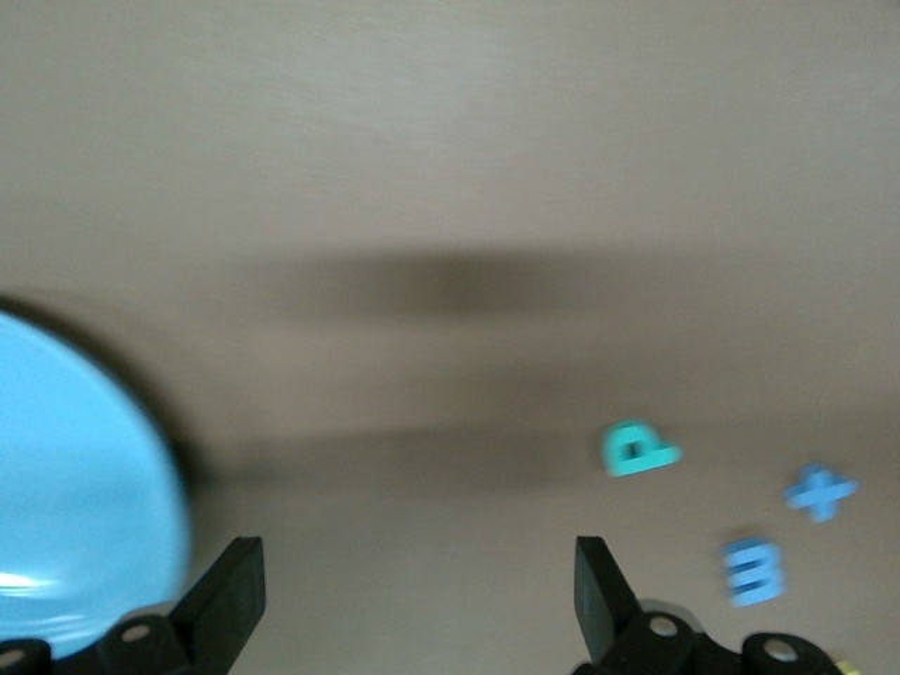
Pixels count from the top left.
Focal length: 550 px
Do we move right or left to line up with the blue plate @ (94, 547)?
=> Left.
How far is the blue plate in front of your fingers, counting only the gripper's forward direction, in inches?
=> Approximately 3.6 inches.
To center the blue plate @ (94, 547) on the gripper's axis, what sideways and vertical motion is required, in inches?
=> Left: 6.4 inches, down: 1.8 inches.
